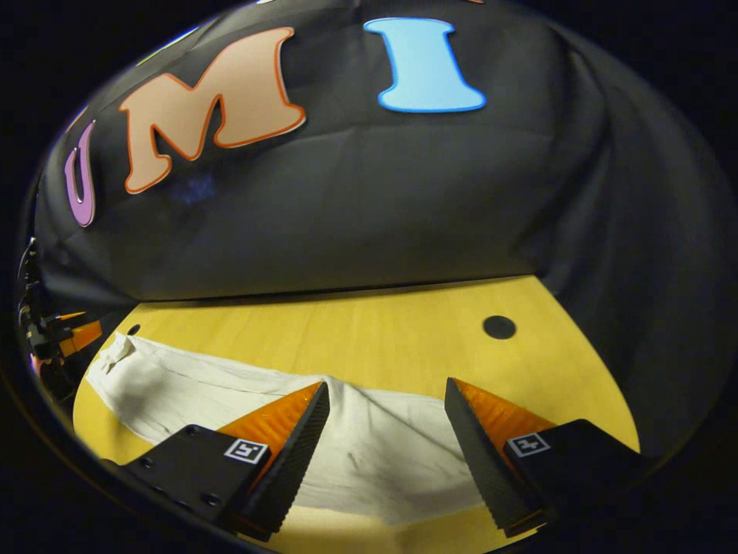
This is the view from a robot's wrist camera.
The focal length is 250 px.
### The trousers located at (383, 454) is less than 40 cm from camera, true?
yes

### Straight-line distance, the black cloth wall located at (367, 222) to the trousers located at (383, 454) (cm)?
31

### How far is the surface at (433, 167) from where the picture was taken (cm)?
27

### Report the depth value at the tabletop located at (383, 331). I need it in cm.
34

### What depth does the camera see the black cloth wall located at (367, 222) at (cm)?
32

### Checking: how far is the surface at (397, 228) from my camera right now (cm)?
32

